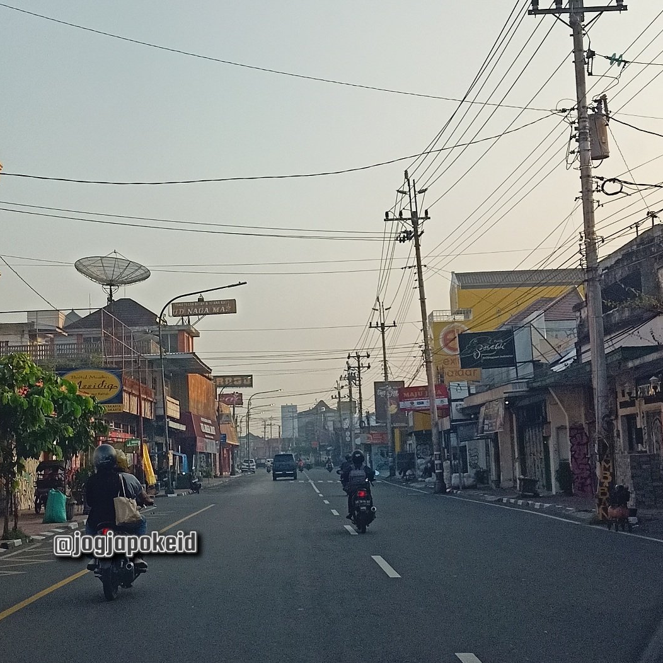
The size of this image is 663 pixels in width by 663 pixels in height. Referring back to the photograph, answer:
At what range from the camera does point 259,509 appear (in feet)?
92.8

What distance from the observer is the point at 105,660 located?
7482 millimetres

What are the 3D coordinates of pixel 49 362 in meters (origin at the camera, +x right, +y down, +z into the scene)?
(-14.02, 1.55, 44.20)

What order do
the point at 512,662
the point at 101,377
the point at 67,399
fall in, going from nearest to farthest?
the point at 512,662, the point at 67,399, the point at 101,377

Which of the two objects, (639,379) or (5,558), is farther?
(639,379)

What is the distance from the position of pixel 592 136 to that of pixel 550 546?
36.1 feet

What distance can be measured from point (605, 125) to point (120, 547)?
16.6 metres

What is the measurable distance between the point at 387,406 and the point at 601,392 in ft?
139

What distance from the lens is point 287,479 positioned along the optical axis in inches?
2724

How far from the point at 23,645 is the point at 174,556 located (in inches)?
298

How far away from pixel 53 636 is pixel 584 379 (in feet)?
79.4

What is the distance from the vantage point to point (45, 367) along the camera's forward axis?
4079 cm

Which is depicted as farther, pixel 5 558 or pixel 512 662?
pixel 5 558

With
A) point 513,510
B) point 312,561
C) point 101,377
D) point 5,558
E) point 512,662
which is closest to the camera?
point 512,662

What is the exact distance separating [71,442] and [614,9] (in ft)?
60.8

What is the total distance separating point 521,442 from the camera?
4191 centimetres

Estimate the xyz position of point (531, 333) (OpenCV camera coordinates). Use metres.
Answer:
(9.95, 0.08, 44.13)

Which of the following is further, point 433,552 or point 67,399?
point 67,399

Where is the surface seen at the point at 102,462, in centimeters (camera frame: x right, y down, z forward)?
(-287, 165, 1113)

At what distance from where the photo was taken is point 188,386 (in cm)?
7116

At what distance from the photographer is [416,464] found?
65607 millimetres

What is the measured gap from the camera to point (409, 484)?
5536 centimetres

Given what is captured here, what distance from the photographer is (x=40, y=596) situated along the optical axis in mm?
11409
